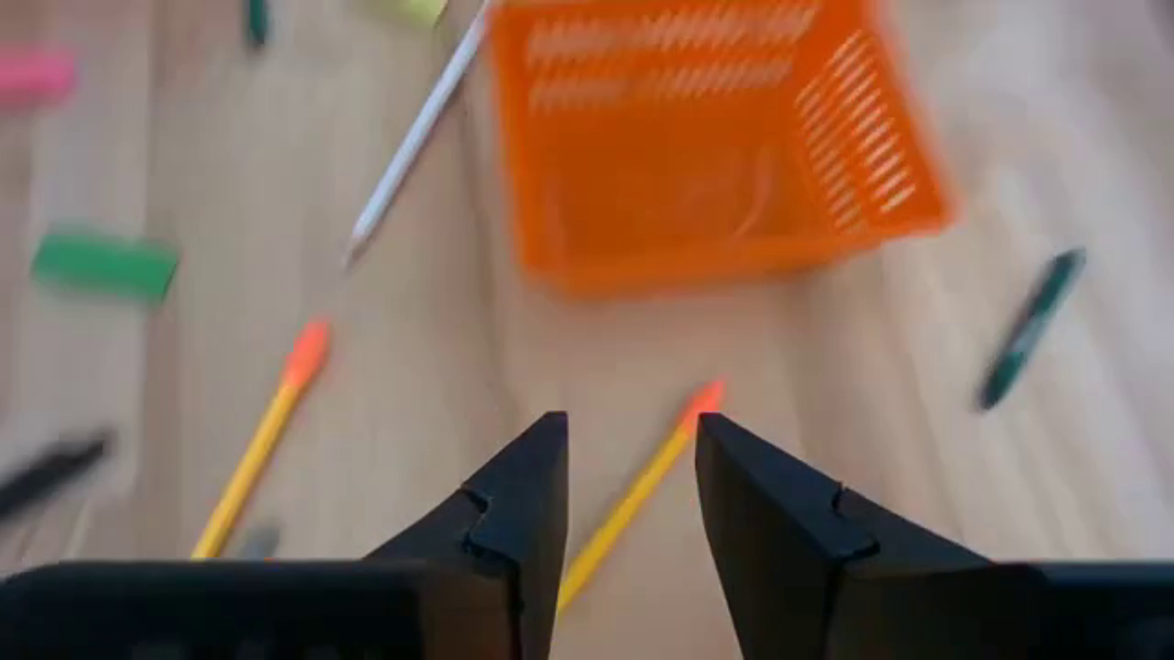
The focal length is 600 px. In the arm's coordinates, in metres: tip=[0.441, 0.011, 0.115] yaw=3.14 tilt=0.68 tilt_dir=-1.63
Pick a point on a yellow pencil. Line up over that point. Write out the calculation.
Yellow pencil: at (642, 481)
Going straight down, the gripper lands at: (598, 484)
Offset right in the image ~ 0.016 m
Offset up in the image ~ 0.001 m
Image right, in the arm's axes = (cos(yaw), sin(yaw)) = (cos(3.14), sin(3.14)) = (-1.000, 0.002)
Image up, in the arm's axes = (-sin(yaw), cos(yaw)) = (-0.002, -1.000)
Move = offset right * image right + offset up * image up = 0.016 * (-1.000, 0.002) + 0.001 * (-0.002, -1.000) = (-0.016, -0.001) m
New position = tip + move = (0.441, 0.011) + (-0.016, -0.001) = (0.425, 0.010) m
Length of the move = sqrt((-0.016)**2 + (-0.001)**2) = 0.016 m
Lined up already (within 0.02 m)? 0.016 < 0.02, so yes
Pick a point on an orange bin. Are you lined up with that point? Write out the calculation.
Orange bin: at (707, 136)
Going straight down, the gripper lands at: (598, 484)
Offset right in the image ~ 0.051 m
Offset up in the image ~ 0.155 m
Image right, in the arm's axes = (cos(yaw), sin(yaw)) = (cos(3.14), sin(3.14)) = (-1.000, 0.002)
Image up, in the arm's axes = (-sin(yaw), cos(yaw)) = (-0.002, -1.000)
Move = offset right * image right + offset up * image up = 0.051 * (-1.000, 0.002) + 0.155 * (-0.002, -1.000) = (-0.051, -0.155) m
New position = tip + move = (0.441, 0.011) + (-0.051, -0.155) = (0.390, -0.144) m
Length of the move = sqrt((-0.051)**2 + (-0.155)**2) = 0.163 m
Lined up (within 0.02 m)? 0.163 >= 0.02, so no
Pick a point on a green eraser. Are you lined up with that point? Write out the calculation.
Green eraser: at (103, 261)
Going straight down, the gripper lands at: (598, 484)
Offset right in the image ~ -0.198 m
Offset up in the image ~ 0.086 m
Image right, in the arm's axes = (cos(yaw), sin(yaw)) = (cos(3.14), sin(3.14)) = (-1.000, 0.002)
Image up, in the arm's axes = (-sin(yaw), cos(yaw)) = (-0.002, -1.000)
Move = offset right * image right + offset up * image up = -0.198 * (-1.000, 0.002) + 0.086 * (-0.002, -1.000) = (0.198, -0.086) m
New position = tip + move = (0.441, 0.011) + (0.198, -0.086) = (0.639, -0.075) m
Length of the move = sqrt(0.198**2 + (-0.086)**2) = 0.216 m
Lined up (within 0.02 m)? 0.216 >= 0.02, so no
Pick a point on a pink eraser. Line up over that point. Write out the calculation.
Pink eraser: at (37, 76)
Going straight down, the gripper lands at: (598, 484)
Offset right in the image ~ -0.243 m
Offset up in the image ~ 0.171 m
Image right, in the arm's axes = (cos(yaw), sin(yaw)) = (cos(3.14), sin(3.14)) = (-1.000, 0.002)
Image up, in the arm's axes = (-sin(yaw), cos(yaw)) = (-0.002, -1.000)
Move = offset right * image right + offset up * image up = -0.243 * (-1.000, 0.002) + 0.171 * (-0.002, -1.000) = (0.243, -0.171) m
New position = tip + move = (0.441, 0.011) + (0.243, -0.171) = (0.684, -0.160) m
Length of the move = sqrt(0.243**2 + (-0.171)**2) = 0.297 m
Lined up already (within 0.02 m)? 0.297 >= 0.02, so no
